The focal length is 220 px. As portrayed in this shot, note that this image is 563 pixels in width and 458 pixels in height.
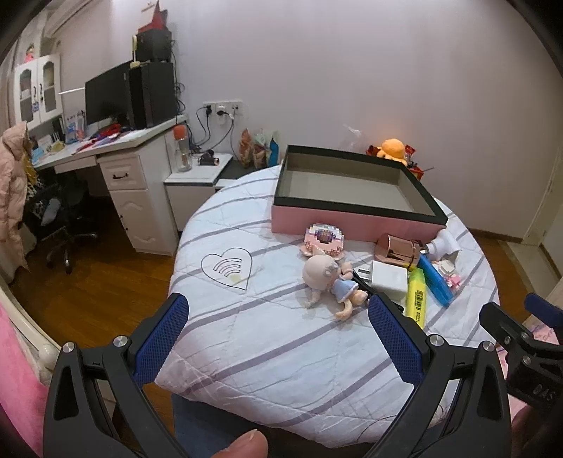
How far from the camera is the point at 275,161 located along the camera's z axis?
1193 mm

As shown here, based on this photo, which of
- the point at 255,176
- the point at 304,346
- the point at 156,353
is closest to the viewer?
the point at 156,353

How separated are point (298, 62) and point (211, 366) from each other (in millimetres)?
1317

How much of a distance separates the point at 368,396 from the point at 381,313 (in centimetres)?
12.4

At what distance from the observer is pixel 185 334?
19.3 centimetres

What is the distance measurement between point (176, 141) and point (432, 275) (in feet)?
3.94

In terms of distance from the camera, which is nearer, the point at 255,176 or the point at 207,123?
the point at 255,176

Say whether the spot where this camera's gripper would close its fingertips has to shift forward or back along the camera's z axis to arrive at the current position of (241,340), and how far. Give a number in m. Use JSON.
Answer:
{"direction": "forward", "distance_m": 0.058}

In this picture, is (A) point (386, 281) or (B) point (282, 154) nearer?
(A) point (386, 281)

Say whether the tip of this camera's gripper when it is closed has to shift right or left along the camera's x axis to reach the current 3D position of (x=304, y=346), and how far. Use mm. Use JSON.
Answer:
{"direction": "right", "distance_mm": 27}

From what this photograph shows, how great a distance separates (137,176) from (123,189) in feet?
0.46

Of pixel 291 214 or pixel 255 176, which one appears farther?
pixel 255 176

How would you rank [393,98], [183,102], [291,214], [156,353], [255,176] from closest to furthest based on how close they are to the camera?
[156,353] < [291,214] < [255,176] < [393,98] < [183,102]

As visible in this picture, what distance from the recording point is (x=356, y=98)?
1.01 metres

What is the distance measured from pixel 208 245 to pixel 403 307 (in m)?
0.27

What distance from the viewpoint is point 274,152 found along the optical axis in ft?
3.79

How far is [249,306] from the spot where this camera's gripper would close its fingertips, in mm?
104

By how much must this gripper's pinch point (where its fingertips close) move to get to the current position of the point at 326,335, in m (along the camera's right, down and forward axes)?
(0.050, 0.069, 0.065)

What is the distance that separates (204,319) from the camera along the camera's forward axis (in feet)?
0.67

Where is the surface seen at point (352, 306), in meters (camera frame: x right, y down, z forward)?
(0.079, 0.077, 0.205)

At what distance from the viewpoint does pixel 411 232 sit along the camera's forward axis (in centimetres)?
29.3

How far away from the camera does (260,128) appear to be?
120.3 centimetres

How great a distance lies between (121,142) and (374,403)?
3.791 feet

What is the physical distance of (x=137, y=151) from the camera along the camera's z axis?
78.9cm

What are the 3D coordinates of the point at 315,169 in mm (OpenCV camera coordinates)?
(89, -143, 482)

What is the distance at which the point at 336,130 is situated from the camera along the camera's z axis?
1.16 m

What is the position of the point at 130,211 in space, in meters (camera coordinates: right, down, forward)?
(-0.812, -0.116, 1.000)
